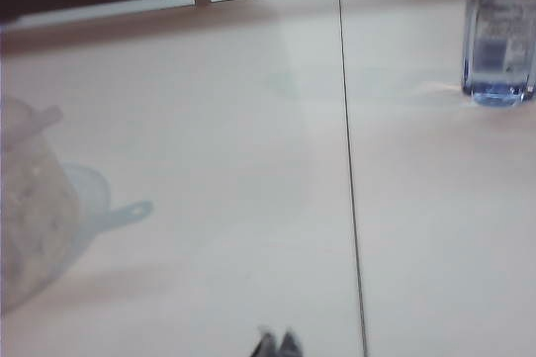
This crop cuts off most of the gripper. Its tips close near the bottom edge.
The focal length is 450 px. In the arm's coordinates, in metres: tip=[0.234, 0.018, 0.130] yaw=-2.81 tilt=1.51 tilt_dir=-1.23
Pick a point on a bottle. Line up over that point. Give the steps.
Bottle: pixel (509, 19)
Going straight down, the gripper lands: below the image
Offset right in the image ≈ 0.135 m
Offset up in the image ≈ 0.271 m
Image right, in the arm's axes = (cos(yaw), sin(yaw)) = (cos(-2.81), sin(-2.81)) = (-0.946, -0.326)
Image up, in the arm's axes = (-sin(yaw), cos(yaw)) = (0.326, -0.946)
Move = offset right × image right + offset up × image up = 0.135 × (-0.946, -0.326) + 0.271 × (0.326, -0.946) = (-0.039, -0.300) m
Target = tip + move = (0.234, 0.018) + (-0.039, -0.300) = (0.195, -0.282) m
Length of the move = √((-0.039)² + (-0.300)²) = 0.303 m
Lined up before moving (within 0.02 m)? 0.303 ≥ 0.02, so no
